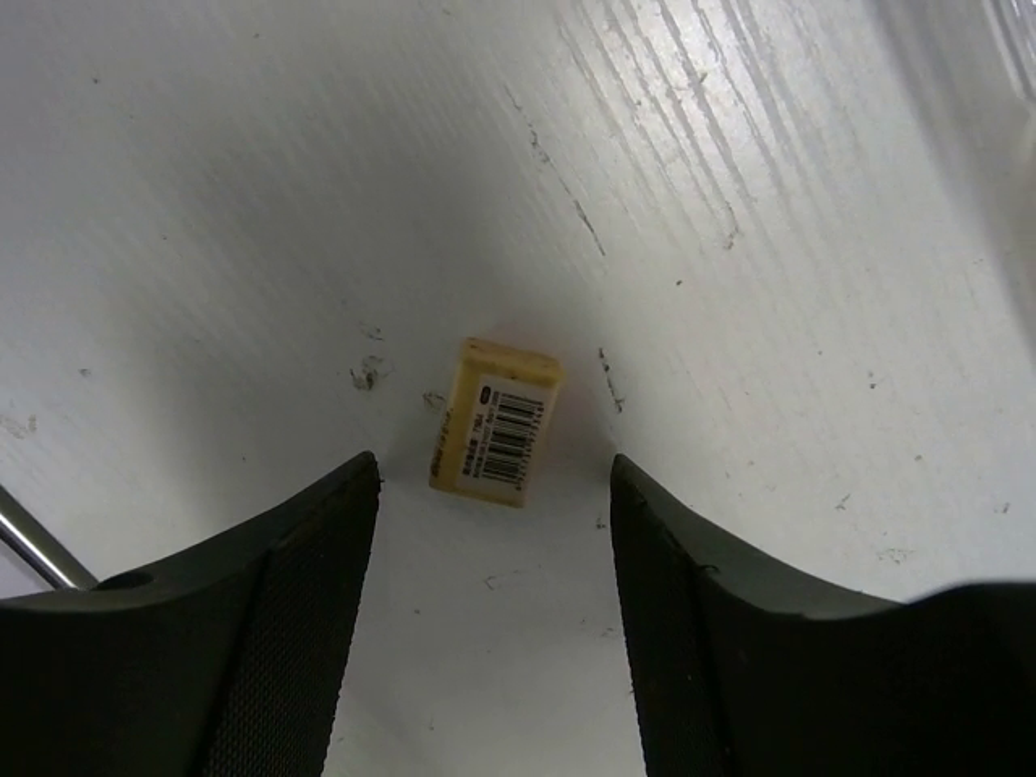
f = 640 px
- Give your best guess for how wide the small tan cube is. In centimeters, please.
= 2.1
- how long is the thing, the small tan cube
In centimeters, please.
= 3.3
- Need depth of the small tan cube from the camera. In centimeters, please.
= 13.2
- Can you tell how far the white table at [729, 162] is from the camera? In centimeters, please.
= 12.5
